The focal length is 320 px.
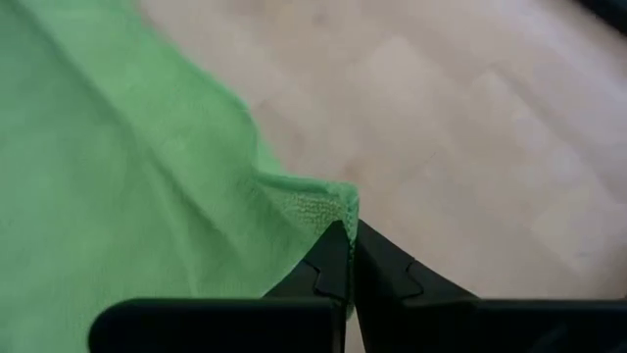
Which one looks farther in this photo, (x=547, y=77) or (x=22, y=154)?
(x=547, y=77)

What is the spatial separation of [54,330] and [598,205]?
0.324m

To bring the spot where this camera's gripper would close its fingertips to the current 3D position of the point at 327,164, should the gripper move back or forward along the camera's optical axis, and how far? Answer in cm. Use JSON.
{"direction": "forward", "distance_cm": 9.1}

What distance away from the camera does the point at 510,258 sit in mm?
189

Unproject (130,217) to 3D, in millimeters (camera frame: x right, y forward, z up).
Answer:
(-102, 174, -22)

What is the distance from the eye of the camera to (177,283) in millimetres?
164

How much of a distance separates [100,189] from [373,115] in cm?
17.4

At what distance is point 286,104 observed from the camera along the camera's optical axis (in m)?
0.214

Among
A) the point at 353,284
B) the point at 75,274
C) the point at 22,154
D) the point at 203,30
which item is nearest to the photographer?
the point at 353,284

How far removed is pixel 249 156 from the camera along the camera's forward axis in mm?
195

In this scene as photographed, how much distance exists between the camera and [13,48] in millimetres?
207

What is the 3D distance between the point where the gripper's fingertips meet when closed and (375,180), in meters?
0.096

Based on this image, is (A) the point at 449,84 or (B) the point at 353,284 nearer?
(B) the point at 353,284

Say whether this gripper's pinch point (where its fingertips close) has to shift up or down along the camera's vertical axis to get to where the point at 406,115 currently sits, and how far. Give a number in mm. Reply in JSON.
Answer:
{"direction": "up", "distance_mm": 62}

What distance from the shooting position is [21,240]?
0.164m

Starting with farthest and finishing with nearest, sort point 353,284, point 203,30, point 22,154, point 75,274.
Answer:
point 203,30 → point 22,154 → point 75,274 → point 353,284

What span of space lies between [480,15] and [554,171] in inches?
5.79

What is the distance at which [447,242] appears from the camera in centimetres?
18.9

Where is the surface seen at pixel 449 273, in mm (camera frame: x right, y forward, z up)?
(77, 182, -55)

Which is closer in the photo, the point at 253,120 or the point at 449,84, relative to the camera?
the point at 253,120

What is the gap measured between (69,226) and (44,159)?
0.045 meters

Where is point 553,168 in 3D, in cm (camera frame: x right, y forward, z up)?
(16.5, 21.8, 0.7)

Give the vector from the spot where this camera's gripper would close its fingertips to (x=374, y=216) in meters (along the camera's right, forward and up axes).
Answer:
(0.025, 0.081, -0.004)

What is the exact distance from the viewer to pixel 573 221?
20.4 cm

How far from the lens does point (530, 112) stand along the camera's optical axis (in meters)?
0.235

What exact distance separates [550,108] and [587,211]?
3.19 inches

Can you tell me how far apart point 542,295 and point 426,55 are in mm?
181
